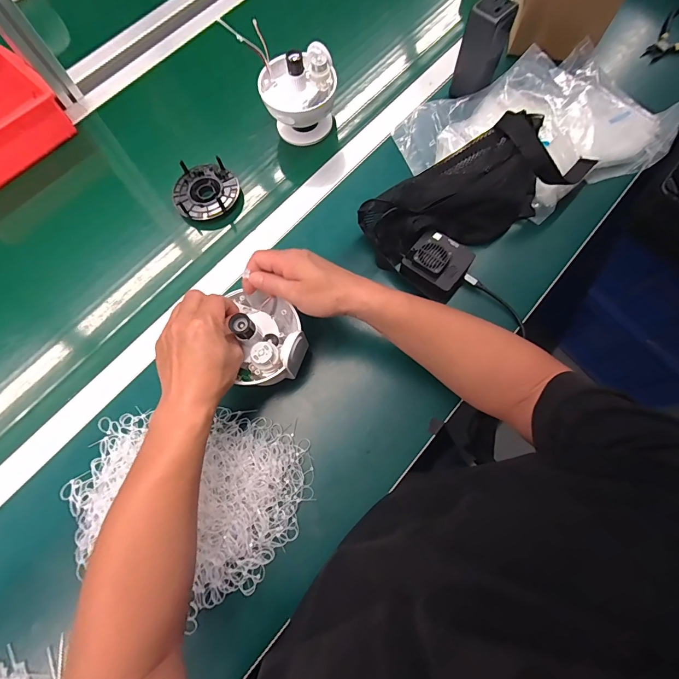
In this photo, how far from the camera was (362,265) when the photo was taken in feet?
1.725

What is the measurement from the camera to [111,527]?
30.1 centimetres

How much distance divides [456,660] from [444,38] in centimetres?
75.5

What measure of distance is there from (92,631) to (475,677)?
0.272m

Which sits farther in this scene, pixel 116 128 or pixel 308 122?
pixel 116 128

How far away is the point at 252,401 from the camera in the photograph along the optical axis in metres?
0.471

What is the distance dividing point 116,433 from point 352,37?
30.92 inches

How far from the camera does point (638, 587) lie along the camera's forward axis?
180 millimetres

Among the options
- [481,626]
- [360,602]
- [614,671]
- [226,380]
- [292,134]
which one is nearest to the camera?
[614,671]

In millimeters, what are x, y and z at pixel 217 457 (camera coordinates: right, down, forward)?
(-145, 141, 429)

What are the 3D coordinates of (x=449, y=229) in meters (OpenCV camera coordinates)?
(0.150, -0.150, 0.495)

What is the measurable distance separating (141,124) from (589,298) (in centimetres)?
116.4

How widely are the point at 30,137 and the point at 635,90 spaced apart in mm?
963

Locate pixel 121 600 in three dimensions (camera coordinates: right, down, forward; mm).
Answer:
(-169, 201, 278)

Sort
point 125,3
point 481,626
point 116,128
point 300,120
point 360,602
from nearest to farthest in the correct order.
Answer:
1. point 481,626
2. point 360,602
3. point 300,120
4. point 116,128
5. point 125,3

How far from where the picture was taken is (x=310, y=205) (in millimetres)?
566

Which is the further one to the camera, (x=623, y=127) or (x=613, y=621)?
(x=623, y=127)

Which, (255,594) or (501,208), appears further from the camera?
(501,208)

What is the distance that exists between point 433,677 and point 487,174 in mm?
485

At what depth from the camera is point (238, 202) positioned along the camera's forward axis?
0.572 metres

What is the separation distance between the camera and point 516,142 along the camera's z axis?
0.454m

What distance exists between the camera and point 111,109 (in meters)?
0.692

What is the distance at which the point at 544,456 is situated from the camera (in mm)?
299
